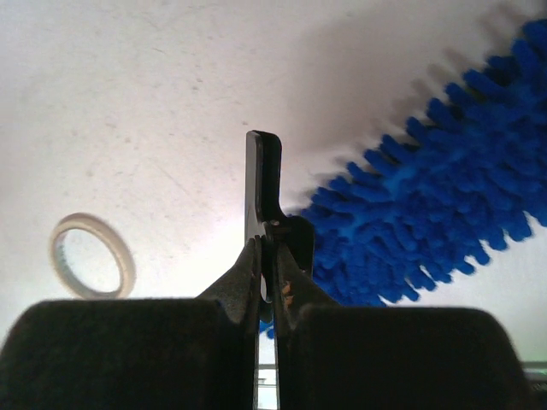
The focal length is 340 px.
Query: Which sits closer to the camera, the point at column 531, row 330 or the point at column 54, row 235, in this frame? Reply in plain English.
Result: Looks like the point at column 531, row 330.
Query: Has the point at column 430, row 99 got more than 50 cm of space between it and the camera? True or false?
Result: false
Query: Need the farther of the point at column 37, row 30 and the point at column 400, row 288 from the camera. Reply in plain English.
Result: The point at column 37, row 30.
